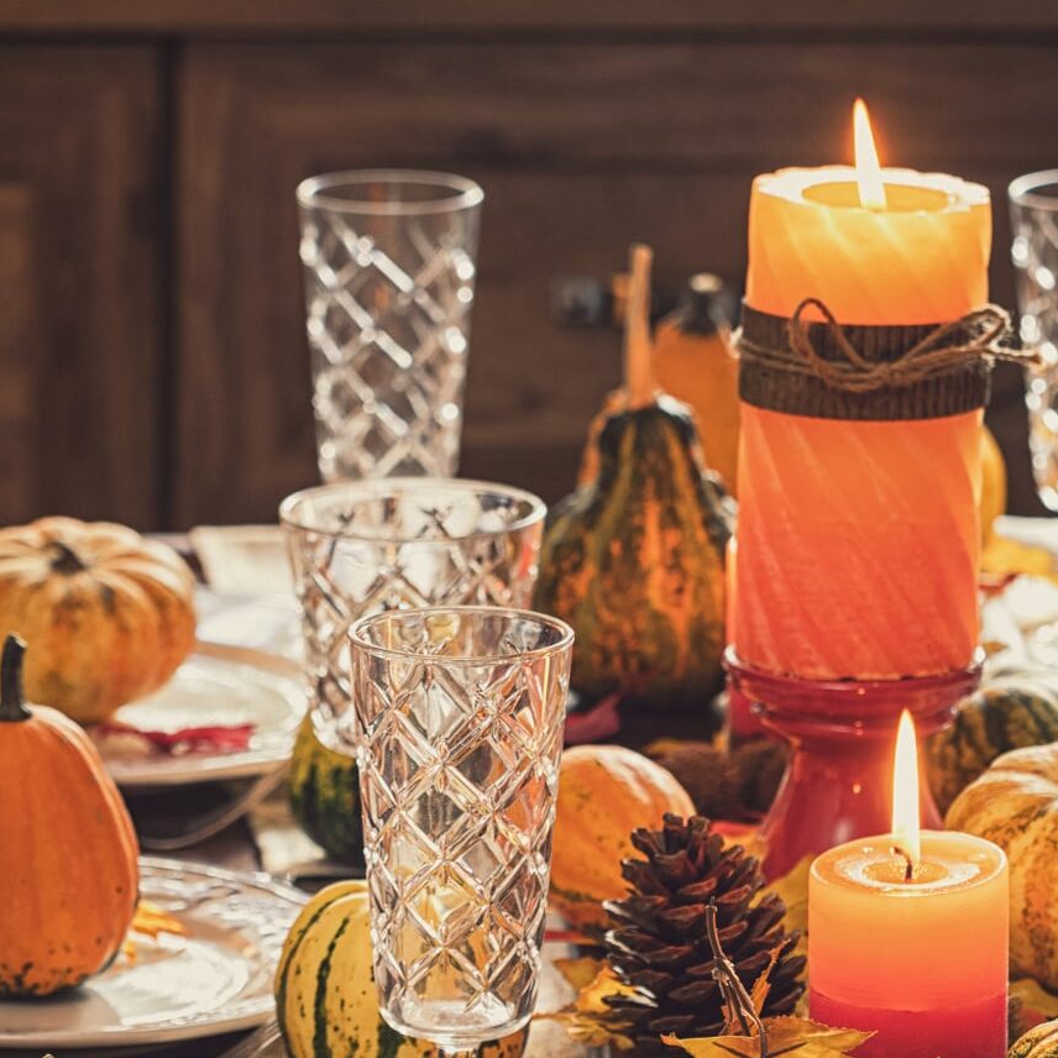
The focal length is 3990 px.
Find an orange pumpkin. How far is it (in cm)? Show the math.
Pixel: (21, 853)
Endpoints: (14, 635), (25, 995)
Span in pixels = sqrt((25 - 14)^2 + (995 - 635)^2) = 360 px
Physical span ≈ 14.4 cm
Distance = focal length * physical span / span in pixels = 3990 * 14.4 / 360 = 159.6 cm
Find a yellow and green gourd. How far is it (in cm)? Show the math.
Pixel: (642, 549)
Endpoints: (642, 250), (642, 701)
Span in pixels = 701 - 250 = 451 px
Physical span ≈ 22.7 cm
Distance = focal length * physical span / span in pixels = 3990 * 22.7 / 451 = 200.8 cm
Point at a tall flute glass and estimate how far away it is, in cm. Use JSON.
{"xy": [457, 821], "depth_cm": 142.9}
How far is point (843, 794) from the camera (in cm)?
168.3
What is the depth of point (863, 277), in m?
1.623
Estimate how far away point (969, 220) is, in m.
1.633
